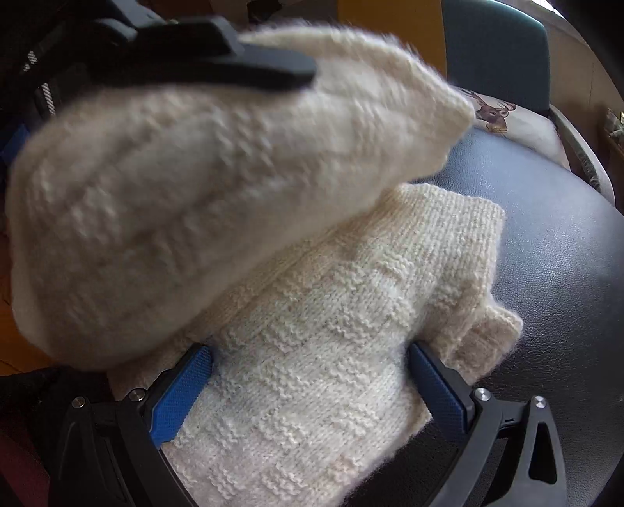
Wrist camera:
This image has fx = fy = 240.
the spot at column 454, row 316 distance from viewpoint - 3.6 in
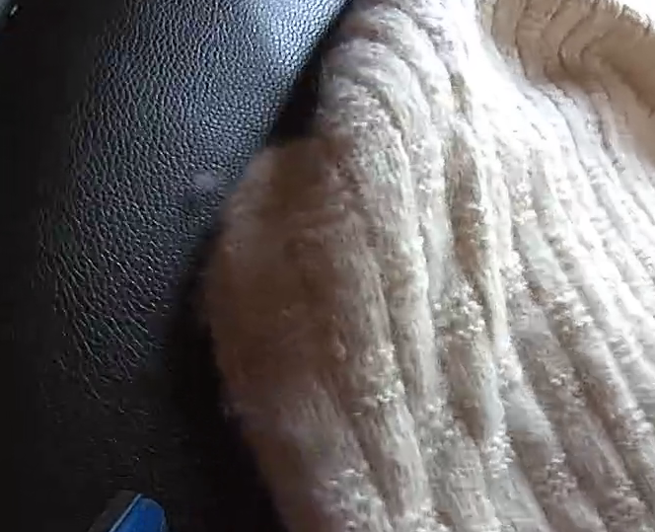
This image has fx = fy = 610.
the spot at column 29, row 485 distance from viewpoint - 4.7 in
